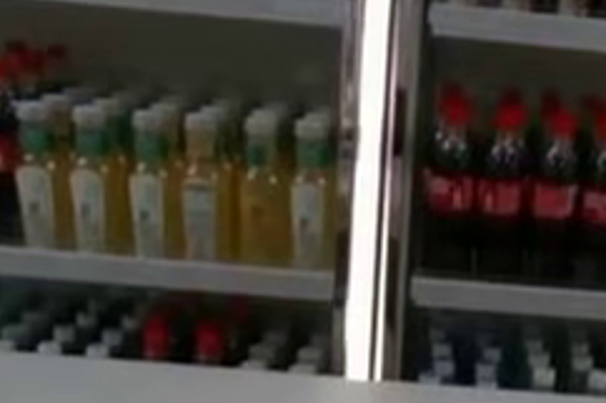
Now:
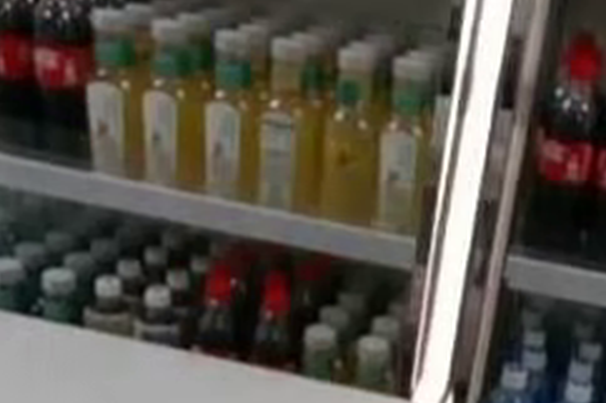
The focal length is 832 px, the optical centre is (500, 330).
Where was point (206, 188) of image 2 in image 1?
[136, 251]
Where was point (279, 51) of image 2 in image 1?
[191, 124]
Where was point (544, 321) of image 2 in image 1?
[449, 334]
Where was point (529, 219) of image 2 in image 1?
[426, 246]
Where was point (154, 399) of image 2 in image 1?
[172, 394]
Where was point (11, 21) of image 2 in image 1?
out of view
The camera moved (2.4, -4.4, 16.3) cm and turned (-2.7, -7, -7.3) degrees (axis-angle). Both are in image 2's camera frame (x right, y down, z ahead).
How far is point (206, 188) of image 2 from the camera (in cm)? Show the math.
Same point in image 1: (136, 251)
Lens distortion: small
Corrected for the turn = (136, 251) rotated by (2.7, 7, 7.3) degrees = (264, 178)
Parallax in x = 264 − 206 = 58 px
Pixels from centre = 264 − 500 = -236 px
Depth = (focal length × move right − pixels from centre × move ahead) / parallax = (832 × 2.4 − (-236) × 16.3) / 58 = (1996.8 − (-3846.8)) / 58 = 5843.6 / 58 = 100.8 cm
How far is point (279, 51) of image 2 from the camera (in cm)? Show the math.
Same point in image 1: (191, 124)
Lens distortion: small
Corrected for the turn = (191, 124) rotated by (2.7, 7, 7.3) degrees = (329, 59)
Parallax in x = 329 − 279 = 50 px
Pixels from centre = 329 − 500 = -171 px
Depth = (focal length × move right − pixels from centre × move ahead) / parallax = (832 × 2.4 − (-171) × 16.3) / 50 = (1996.8 − (-2787.3)) / 50 = 4784.1 / 50 = 95.7 cm
